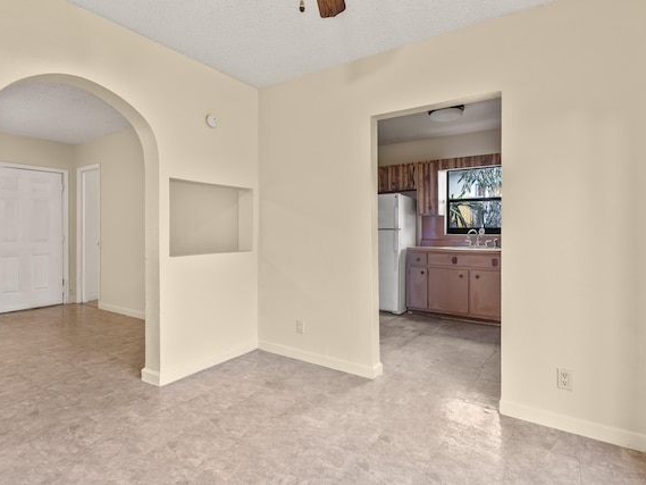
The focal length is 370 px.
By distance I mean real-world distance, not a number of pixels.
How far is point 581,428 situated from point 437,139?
4.14 meters

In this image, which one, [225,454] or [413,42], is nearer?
[225,454]

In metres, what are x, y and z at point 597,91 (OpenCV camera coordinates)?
(1.52, -0.84, 2.09)

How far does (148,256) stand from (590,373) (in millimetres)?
3009

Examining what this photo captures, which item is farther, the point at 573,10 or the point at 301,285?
the point at 301,285

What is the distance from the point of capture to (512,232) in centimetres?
235

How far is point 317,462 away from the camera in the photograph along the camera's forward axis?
187 centimetres

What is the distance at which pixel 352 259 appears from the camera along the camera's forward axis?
9.94 ft

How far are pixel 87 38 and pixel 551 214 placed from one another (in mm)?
3030

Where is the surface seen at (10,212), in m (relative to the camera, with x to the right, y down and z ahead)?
(-4.30, -0.41, 5.14)

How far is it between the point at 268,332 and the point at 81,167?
4271 millimetres

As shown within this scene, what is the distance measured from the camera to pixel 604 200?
2070mm

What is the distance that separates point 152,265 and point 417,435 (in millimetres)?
2159

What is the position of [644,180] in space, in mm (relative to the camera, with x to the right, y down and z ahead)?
(1681, -327, 1969)

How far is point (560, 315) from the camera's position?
2.20 metres

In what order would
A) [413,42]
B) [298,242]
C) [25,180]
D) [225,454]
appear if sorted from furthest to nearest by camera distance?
1. [25,180]
2. [298,242]
3. [413,42]
4. [225,454]

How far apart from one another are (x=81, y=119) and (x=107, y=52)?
2571 millimetres

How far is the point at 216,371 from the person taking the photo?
3.05 m

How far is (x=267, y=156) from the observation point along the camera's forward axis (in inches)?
138

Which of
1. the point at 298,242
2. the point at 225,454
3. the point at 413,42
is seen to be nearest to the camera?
the point at 225,454

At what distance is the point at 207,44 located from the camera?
108 inches

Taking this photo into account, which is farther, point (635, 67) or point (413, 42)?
point (413, 42)

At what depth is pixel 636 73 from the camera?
1989 millimetres
